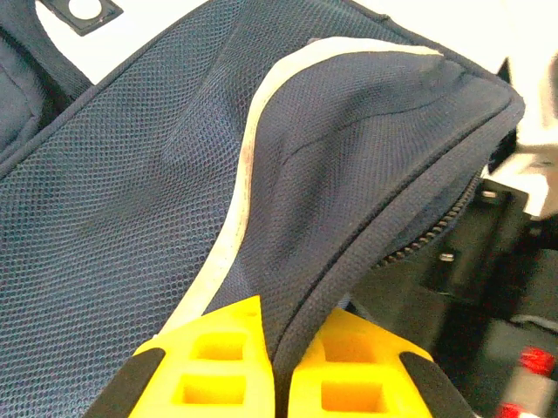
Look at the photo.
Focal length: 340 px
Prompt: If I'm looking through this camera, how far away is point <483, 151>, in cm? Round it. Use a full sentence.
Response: The distance from the camera to point <483, 151> is 7 cm.

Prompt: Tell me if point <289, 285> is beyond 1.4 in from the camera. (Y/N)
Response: Y.

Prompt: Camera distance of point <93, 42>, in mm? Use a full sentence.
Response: From where the picture was taken, point <93, 42> is about 171 mm away.

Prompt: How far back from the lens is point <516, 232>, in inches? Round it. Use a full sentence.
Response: Point <516, 232> has a depth from the camera of 4 in.

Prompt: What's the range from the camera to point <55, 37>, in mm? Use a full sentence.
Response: The depth of point <55, 37> is 167 mm.

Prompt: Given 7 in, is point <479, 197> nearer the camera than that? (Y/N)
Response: Y.

